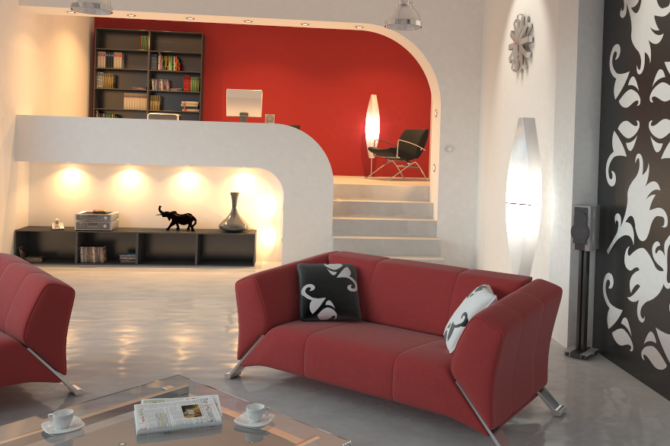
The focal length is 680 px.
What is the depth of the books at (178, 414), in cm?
292.7
